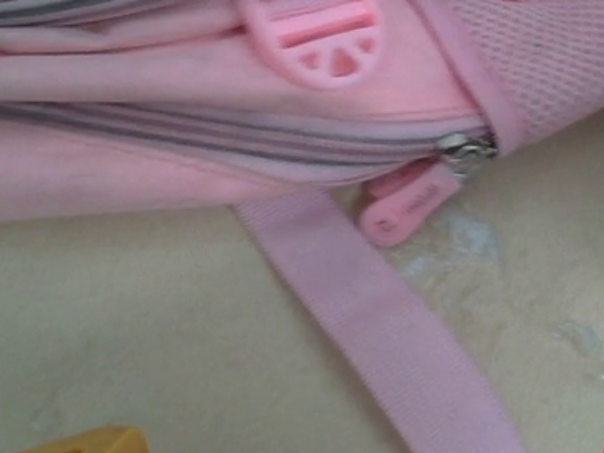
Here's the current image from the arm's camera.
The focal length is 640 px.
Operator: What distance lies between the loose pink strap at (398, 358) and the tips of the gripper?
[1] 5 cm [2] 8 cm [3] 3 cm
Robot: 2
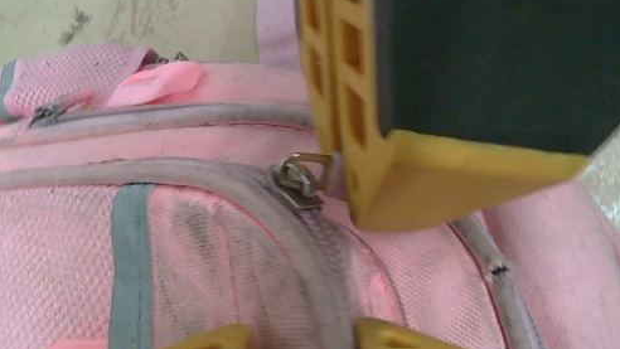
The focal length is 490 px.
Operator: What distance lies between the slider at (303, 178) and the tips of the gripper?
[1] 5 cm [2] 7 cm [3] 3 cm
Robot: 3
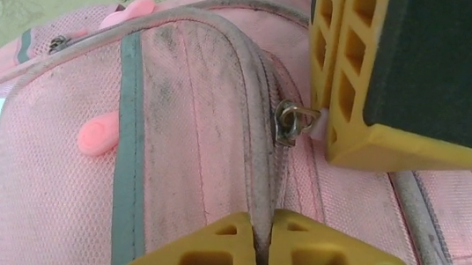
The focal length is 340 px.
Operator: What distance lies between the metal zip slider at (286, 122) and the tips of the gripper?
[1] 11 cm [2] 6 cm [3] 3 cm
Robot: 3
